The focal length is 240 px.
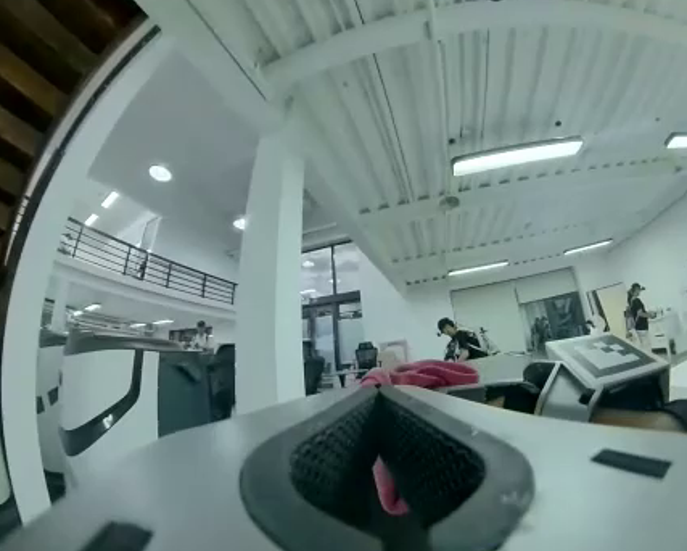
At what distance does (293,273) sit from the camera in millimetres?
1280

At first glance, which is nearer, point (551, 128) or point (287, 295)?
point (287, 295)

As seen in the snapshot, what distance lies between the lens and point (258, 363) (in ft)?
3.463

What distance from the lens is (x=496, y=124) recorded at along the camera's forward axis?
1.640 metres

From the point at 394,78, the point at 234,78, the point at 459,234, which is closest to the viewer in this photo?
the point at 234,78

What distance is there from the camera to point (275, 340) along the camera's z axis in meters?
1.049

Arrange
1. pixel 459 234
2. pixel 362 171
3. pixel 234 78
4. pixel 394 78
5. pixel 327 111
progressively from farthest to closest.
1. pixel 459 234
2. pixel 362 171
3. pixel 327 111
4. pixel 394 78
5. pixel 234 78

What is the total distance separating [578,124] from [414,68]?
1.777m

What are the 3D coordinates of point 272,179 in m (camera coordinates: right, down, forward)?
(-0.421, -0.553, 1.348)

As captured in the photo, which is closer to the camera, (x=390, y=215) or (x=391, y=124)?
(x=391, y=124)

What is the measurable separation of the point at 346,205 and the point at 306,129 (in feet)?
3.114

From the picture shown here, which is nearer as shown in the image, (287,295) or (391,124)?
(287,295)

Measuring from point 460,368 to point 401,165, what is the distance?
7.854 feet

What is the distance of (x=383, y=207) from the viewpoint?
2.901 metres

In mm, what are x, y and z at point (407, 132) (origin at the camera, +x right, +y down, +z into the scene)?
(524, -1214, 1819)

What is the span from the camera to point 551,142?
1384 mm

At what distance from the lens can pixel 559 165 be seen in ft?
6.573

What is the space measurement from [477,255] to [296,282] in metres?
4.150

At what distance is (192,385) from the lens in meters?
1.065

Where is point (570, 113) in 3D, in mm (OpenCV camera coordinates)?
(1998, -1462, 1351)

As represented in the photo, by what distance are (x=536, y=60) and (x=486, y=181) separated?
1.474m

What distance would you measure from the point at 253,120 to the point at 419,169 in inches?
63.71

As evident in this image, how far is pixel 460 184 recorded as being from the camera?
8.073 ft
